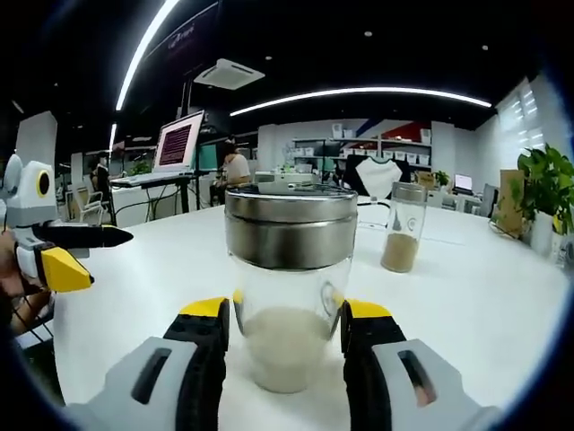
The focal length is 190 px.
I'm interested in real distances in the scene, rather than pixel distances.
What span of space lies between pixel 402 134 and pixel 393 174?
3.99 meters

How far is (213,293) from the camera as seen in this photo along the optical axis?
18.4 cm

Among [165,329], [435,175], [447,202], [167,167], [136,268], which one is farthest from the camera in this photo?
[447,202]

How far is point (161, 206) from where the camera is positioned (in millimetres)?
837

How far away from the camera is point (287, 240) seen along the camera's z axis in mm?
55

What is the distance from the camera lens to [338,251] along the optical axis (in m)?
0.06

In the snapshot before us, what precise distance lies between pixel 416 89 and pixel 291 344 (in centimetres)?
377.1

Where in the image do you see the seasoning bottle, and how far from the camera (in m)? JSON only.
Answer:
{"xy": [289, 296], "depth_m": 0.061}

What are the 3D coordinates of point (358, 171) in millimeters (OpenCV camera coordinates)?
(473, -285, 1143)

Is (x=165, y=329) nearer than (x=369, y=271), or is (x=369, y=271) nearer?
(x=165, y=329)

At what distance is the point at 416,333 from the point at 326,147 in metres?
3.85

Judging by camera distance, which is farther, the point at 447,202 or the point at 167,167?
the point at 447,202

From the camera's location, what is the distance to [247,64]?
2095 millimetres

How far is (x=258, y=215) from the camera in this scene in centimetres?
5.6

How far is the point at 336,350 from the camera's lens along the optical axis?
0.378ft

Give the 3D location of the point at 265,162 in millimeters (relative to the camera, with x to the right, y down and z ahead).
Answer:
(-645, -1708, 6032)

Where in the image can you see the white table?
(485, 296)

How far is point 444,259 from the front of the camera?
239 millimetres
